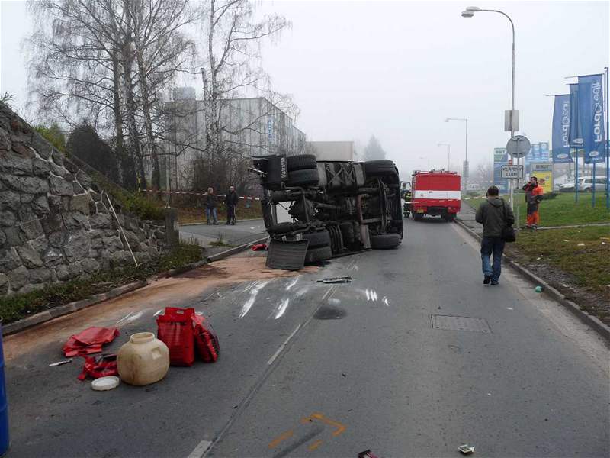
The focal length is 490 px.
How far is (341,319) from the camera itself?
22.9 feet

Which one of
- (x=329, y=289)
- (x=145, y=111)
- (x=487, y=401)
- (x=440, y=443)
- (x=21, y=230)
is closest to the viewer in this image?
(x=440, y=443)

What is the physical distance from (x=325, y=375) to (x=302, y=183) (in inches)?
298

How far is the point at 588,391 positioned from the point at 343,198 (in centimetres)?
1026

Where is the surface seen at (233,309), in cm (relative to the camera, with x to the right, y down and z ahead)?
(-112, 126, 765)

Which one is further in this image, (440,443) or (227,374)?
(227,374)

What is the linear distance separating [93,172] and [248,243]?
6.72m

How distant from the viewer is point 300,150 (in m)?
40.2

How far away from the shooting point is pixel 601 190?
43312mm

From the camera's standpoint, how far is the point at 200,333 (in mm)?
5180

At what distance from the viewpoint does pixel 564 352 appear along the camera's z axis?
18.6 feet

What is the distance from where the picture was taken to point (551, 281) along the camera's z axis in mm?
9438

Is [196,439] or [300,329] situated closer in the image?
[196,439]

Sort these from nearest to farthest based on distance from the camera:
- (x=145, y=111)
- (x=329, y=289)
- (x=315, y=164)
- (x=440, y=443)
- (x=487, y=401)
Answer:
1. (x=440, y=443)
2. (x=487, y=401)
3. (x=329, y=289)
4. (x=315, y=164)
5. (x=145, y=111)

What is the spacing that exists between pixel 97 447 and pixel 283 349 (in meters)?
2.47

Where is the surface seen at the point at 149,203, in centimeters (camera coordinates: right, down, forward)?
(-376, -62, 1174)

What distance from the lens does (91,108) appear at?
2272 cm

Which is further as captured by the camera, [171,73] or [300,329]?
[171,73]

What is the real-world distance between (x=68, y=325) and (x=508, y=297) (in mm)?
7112

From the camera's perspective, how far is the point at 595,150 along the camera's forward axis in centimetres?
2255

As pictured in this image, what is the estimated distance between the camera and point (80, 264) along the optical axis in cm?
888

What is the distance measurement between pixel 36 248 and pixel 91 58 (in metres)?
17.3

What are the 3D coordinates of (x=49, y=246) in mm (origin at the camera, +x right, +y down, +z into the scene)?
(-4277, 288, 8172)
